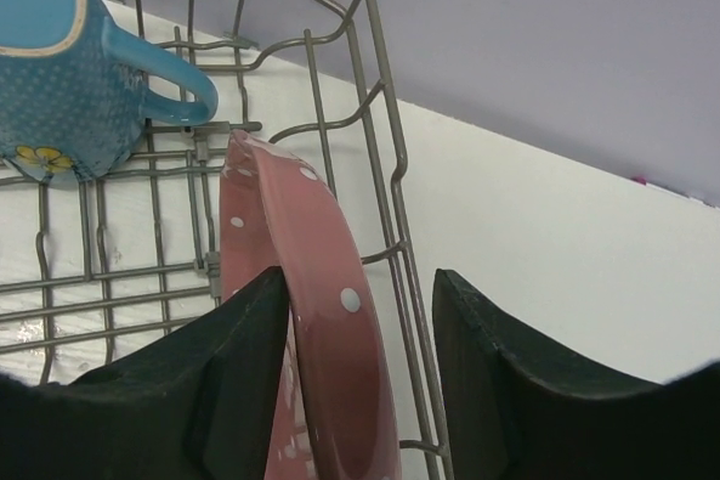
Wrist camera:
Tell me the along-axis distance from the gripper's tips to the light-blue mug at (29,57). 9 centimetres
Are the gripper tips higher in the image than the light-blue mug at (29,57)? no
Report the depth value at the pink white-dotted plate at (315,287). 13 centimetres
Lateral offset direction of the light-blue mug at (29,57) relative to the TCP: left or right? left
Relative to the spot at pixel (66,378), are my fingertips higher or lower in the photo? higher
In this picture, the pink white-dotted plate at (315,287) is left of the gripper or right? left
